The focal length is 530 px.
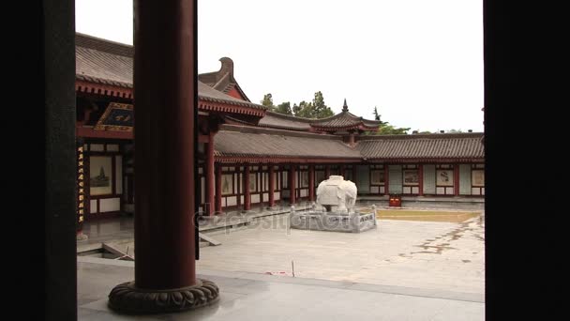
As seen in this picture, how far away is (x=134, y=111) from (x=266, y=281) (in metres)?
2.75

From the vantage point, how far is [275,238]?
18.0 meters

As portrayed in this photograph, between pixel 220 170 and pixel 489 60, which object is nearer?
pixel 489 60

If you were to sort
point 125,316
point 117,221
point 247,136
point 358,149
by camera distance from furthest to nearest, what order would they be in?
1. point 358,149
2. point 247,136
3. point 117,221
4. point 125,316

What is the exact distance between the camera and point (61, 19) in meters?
2.27

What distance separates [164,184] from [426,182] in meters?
29.1

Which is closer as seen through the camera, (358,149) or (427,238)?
(427,238)

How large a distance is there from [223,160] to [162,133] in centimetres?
1587

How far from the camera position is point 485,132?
159 centimetres

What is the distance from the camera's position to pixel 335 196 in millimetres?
21406

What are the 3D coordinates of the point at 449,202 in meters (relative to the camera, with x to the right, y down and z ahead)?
(9.80, 2.48, 31.30)

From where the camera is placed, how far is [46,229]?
222cm

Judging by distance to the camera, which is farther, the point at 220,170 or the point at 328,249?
the point at 220,170

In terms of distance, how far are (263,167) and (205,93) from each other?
9177mm

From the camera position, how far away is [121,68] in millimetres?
17203

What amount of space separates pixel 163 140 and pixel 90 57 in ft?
40.9

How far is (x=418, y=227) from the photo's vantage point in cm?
2139

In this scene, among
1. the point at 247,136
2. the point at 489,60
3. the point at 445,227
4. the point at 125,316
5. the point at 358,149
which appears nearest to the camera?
the point at 489,60

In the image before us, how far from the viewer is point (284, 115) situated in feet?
140

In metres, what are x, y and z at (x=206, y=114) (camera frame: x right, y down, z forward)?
(-2.79, -1.65, 18.73)

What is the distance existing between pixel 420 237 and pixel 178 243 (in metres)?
14.3

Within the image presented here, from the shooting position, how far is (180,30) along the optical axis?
17.7 ft

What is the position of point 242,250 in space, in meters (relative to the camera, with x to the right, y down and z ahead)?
(-1.25, 2.63, 15.45)
